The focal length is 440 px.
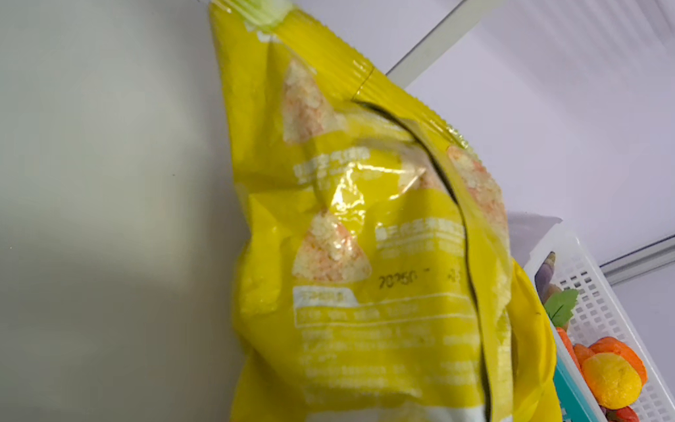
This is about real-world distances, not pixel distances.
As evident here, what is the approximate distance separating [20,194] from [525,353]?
0.268 m

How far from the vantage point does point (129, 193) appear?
115 mm

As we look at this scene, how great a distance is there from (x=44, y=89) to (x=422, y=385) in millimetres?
113

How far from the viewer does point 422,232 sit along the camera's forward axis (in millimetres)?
106

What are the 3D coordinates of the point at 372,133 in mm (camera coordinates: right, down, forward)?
(9, -18, 117)

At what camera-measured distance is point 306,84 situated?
0.373 feet

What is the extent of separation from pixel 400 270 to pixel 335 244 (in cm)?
1.6

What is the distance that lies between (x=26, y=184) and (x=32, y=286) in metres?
0.023

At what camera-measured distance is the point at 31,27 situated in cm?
11.7

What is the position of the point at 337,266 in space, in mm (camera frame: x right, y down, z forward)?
(0, 12, 103)

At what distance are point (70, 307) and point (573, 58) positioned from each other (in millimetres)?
416

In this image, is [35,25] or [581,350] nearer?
[35,25]

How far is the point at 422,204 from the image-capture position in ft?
0.359

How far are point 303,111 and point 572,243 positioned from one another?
613 millimetres

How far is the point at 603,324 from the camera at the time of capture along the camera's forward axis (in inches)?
24.25

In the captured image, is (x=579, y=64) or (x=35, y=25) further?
(x=579, y=64)

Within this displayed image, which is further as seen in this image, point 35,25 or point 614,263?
point 614,263

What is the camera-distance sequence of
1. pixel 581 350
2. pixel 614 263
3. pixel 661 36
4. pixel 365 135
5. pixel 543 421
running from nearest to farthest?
pixel 365 135, pixel 543 421, pixel 661 36, pixel 581 350, pixel 614 263

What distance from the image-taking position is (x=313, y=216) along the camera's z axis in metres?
0.106

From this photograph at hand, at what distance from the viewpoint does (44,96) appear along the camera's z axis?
0.111m

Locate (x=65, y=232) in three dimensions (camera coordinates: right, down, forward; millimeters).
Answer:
(-62, 5, 100)

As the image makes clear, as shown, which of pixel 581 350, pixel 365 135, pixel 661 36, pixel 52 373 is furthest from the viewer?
pixel 581 350

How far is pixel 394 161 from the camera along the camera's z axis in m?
0.113
